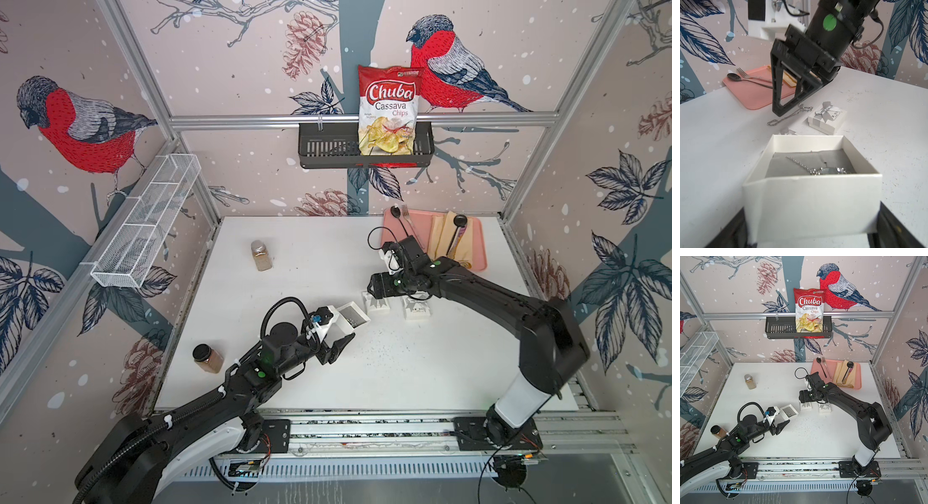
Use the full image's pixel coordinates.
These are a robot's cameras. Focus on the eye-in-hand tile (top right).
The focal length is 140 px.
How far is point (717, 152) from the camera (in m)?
0.307
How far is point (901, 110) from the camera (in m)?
0.422
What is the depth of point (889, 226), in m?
0.068
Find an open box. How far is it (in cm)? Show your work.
Location: (809, 188)
Opposite edges: (742, 191), (881, 179)
Span in the image = √((881 − 742)² + (191 − 179)²) = 140 px
True span ≈ 6.9 cm
Distance = focal length × true span ÷ span in the image = 140 × 6.9 ÷ 140 = 6.9 cm
